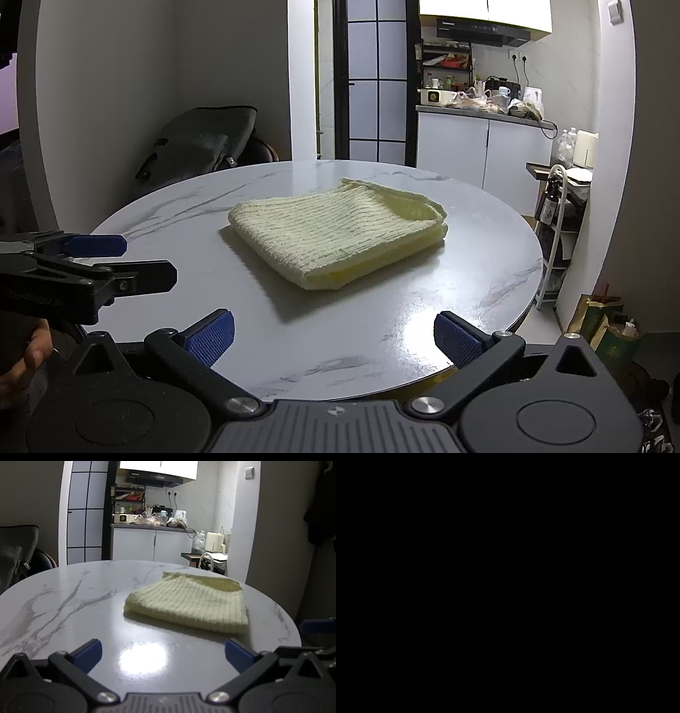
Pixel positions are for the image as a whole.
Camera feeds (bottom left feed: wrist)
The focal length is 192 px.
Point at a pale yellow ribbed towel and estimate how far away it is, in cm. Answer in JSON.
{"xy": [188, 604], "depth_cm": 28.3}
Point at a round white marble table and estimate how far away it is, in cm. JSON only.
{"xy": [62, 599], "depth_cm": 28.3}
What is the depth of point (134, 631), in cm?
22.4
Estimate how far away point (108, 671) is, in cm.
15.6
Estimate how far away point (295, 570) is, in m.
1.40
